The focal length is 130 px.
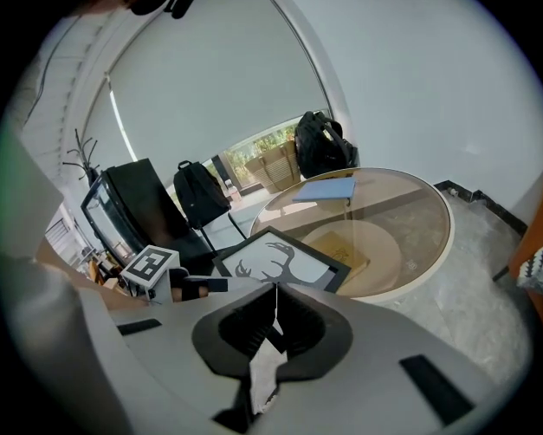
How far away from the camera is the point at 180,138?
0.875 m

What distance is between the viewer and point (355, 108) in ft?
1.731

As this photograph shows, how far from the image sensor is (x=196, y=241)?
1.090 m

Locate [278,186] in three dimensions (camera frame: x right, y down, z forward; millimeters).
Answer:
(46, -208, 867)

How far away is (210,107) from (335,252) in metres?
1.222

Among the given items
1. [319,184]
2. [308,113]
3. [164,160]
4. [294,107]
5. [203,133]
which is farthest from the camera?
[164,160]

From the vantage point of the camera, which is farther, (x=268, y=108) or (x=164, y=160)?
(x=164, y=160)

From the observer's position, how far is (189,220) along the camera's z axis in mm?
955

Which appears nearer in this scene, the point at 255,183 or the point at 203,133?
the point at 203,133

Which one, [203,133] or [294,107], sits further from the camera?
[203,133]

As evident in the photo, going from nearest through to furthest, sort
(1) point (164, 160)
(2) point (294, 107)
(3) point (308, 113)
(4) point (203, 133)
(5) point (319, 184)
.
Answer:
1. (5) point (319, 184)
2. (3) point (308, 113)
3. (2) point (294, 107)
4. (4) point (203, 133)
5. (1) point (164, 160)

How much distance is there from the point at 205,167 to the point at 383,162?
1.304m

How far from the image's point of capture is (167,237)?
82.5 centimetres

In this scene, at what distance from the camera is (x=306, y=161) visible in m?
0.677

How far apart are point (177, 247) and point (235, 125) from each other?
1.016 metres

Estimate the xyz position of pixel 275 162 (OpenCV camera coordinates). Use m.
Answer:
(0.026, -0.354, 0.804)

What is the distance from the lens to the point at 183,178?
2.963ft

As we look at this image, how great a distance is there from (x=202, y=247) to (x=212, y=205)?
0.455 meters

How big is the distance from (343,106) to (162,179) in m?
1.610

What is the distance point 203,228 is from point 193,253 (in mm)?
265

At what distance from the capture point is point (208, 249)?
1.204m

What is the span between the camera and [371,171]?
48.0cm

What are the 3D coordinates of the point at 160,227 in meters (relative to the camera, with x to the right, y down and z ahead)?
(-0.801, 0.071, 0.791)
